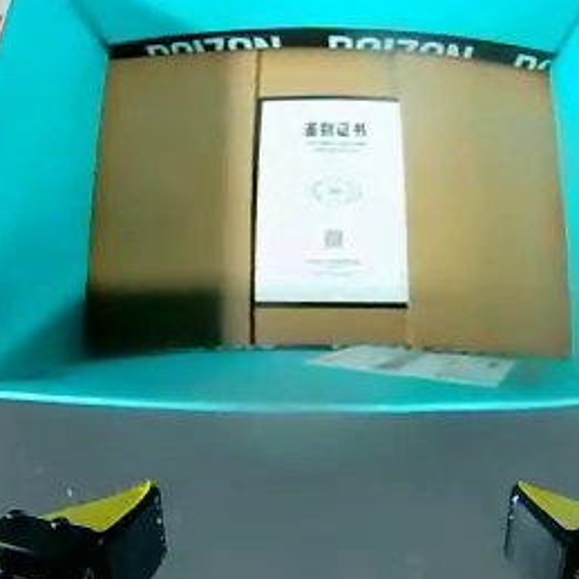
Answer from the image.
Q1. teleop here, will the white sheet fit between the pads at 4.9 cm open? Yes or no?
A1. no

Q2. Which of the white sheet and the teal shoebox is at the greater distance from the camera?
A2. white sheet

